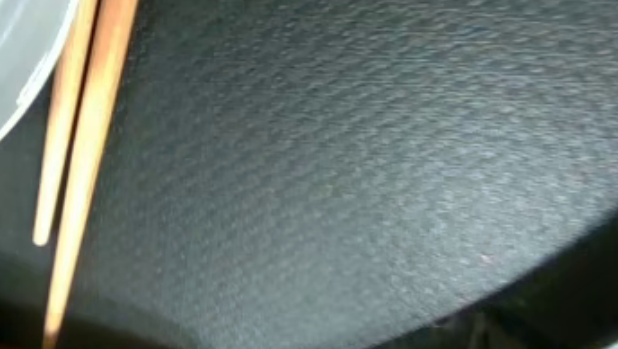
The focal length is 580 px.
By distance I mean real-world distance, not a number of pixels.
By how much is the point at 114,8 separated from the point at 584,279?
0.145 metres

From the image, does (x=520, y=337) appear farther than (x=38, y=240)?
No

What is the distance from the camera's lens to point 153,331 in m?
0.191

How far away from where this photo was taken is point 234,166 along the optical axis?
0.157 meters

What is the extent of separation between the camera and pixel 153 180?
157mm

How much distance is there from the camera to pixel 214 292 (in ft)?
0.599

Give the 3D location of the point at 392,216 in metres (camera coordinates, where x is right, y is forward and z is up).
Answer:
(0.022, 0.170, -0.011)

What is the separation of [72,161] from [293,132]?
0.059 m

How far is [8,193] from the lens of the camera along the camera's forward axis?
15.6 cm

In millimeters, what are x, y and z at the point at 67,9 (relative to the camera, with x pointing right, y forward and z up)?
(-48, 109, 33)

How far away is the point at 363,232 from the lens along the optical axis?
0.568ft

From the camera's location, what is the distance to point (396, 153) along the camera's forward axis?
159 mm

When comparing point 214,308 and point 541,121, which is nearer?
point 541,121

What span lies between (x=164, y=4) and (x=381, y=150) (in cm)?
6.7

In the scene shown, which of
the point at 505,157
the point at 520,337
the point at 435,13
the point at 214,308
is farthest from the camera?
the point at 214,308

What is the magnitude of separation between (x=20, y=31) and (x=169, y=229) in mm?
70

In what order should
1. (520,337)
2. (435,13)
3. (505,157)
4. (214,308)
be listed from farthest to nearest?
(214,308) → (505,157) → (435,13) → (520,337)

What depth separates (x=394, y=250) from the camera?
0.583 feet

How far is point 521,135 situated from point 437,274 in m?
0.050

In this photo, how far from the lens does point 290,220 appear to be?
0.554 ft

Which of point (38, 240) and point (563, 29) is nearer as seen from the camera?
point (563, 29)

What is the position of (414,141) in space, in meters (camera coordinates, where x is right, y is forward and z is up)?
(0.026, 0.157, 0.009)

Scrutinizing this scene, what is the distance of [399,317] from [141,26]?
0.120 metres
